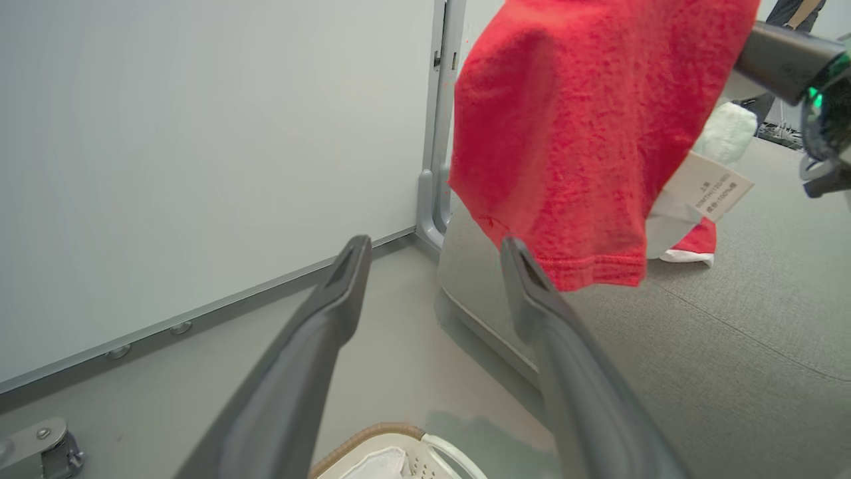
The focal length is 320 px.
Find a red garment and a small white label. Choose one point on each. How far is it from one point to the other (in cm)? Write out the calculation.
Red garment: at (592, 80), depth ≈ 14.1 cm
Small white label: at (705, 183), depth ≈ 15.9 cm
Difference across the image ≈ 8.1 cm
Depth difference = 15.9 - 14.1 = 1.8 cm
Distance = sqrt(difference across the image^2 + depth difference^2) = sqrt(8.1^2 + 1.8^2) = 8.3 cm
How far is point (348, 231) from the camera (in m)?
0.727
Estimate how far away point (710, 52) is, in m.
0.135
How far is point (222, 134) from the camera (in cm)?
47.8
